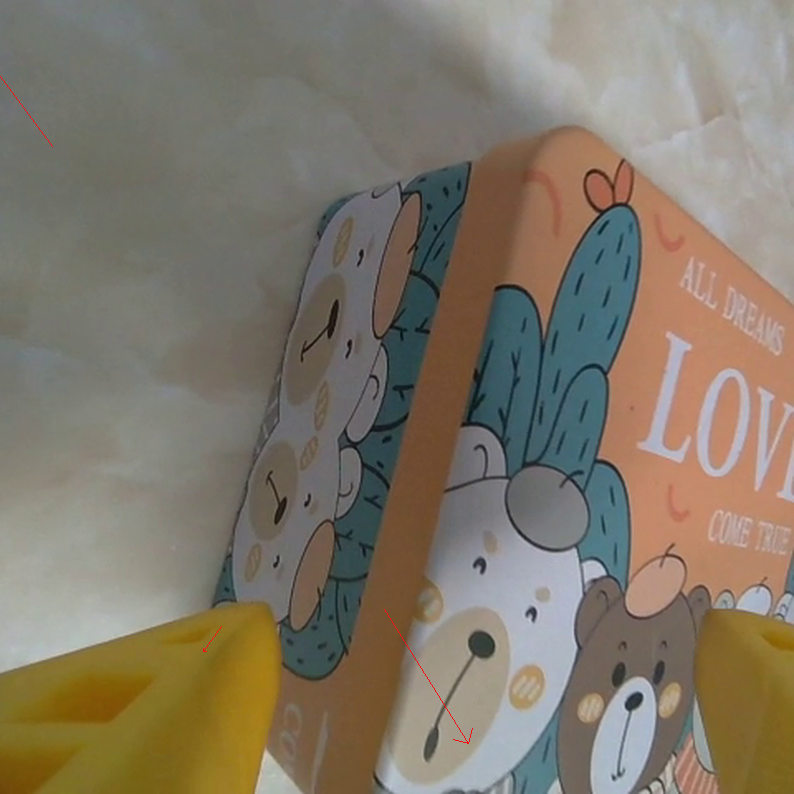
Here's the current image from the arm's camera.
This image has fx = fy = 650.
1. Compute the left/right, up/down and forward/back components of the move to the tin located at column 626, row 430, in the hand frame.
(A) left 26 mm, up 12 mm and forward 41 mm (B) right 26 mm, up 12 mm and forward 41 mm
B
